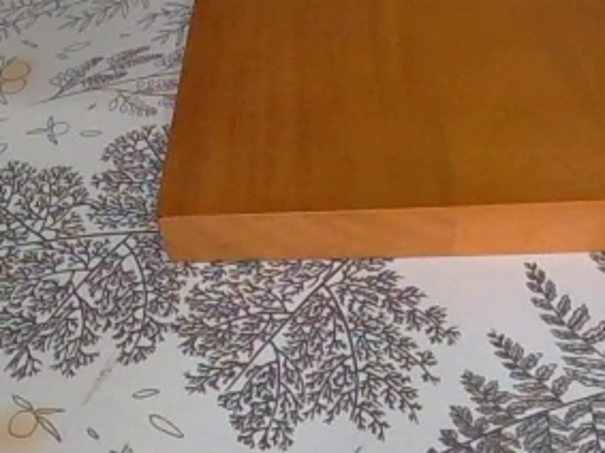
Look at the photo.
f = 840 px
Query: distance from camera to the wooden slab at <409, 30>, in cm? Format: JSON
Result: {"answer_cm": 23.4}
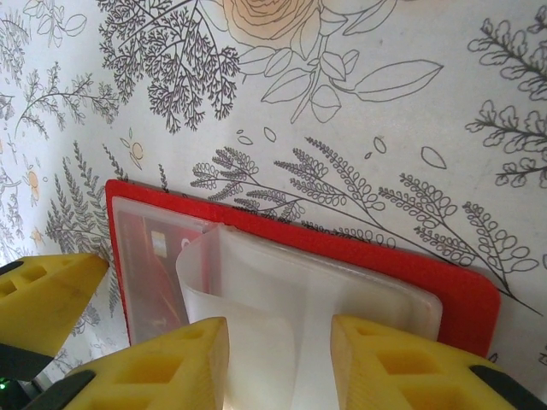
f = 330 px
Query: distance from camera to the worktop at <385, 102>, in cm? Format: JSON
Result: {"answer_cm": 8.2}
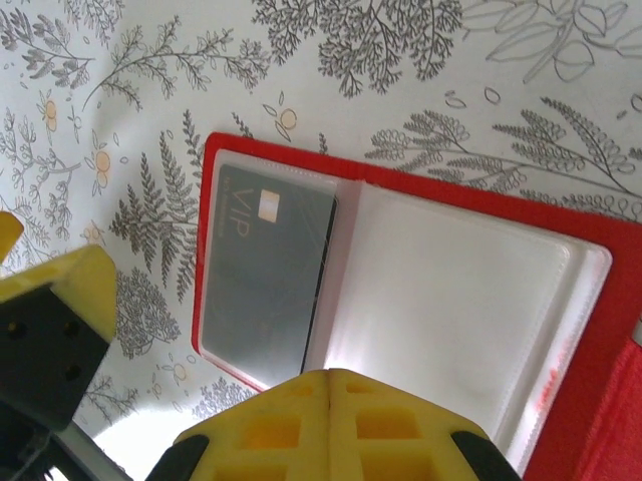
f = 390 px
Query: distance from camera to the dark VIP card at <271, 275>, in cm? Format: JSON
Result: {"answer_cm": 15.2}
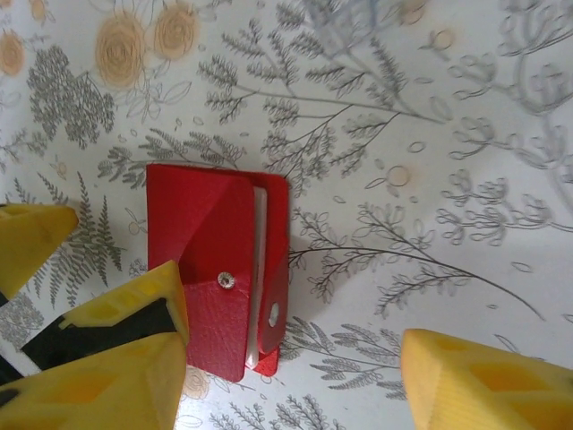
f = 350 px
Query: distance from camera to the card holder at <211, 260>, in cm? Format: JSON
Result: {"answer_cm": 17.6}
